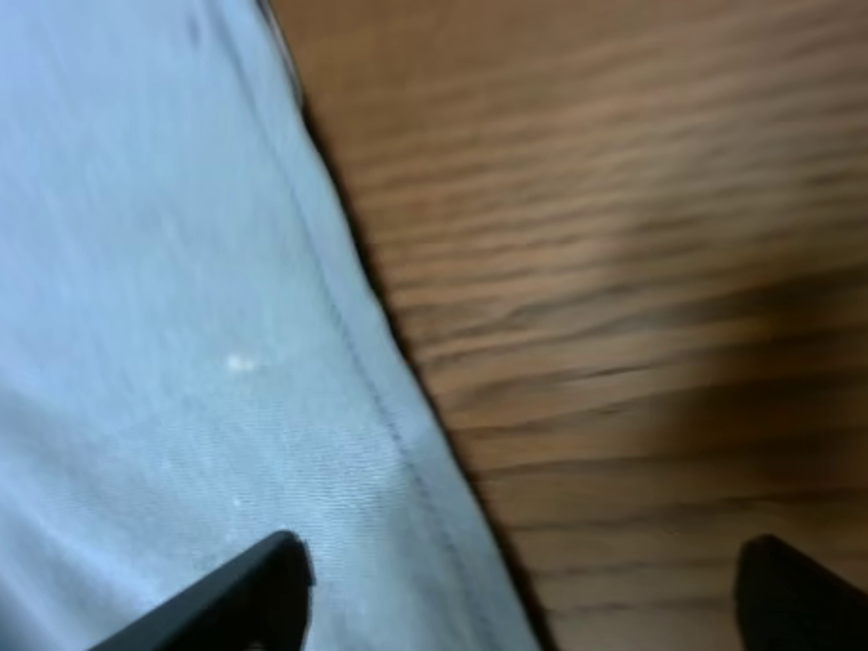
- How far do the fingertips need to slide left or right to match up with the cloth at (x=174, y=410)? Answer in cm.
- Left: 8.4 cm.
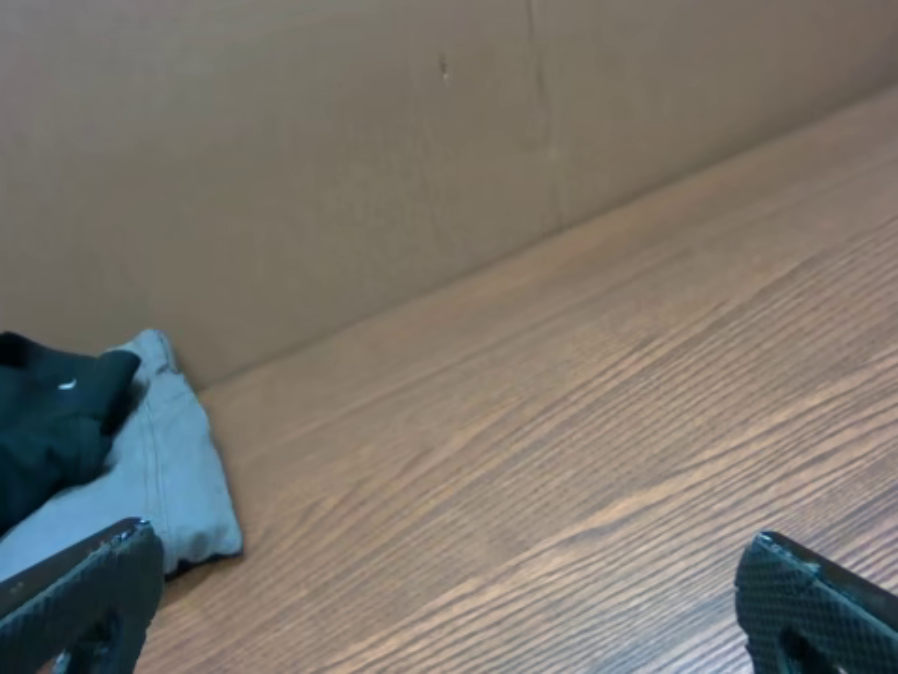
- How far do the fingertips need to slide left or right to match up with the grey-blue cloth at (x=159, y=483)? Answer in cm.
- Left: 18.5 cm.
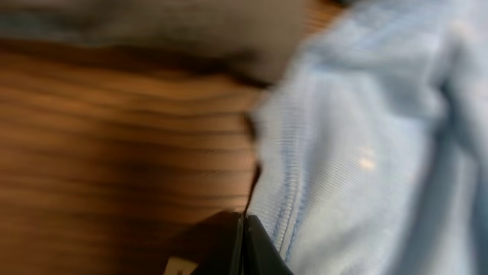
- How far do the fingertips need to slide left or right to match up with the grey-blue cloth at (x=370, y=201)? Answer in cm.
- Right: 5.6 cm.
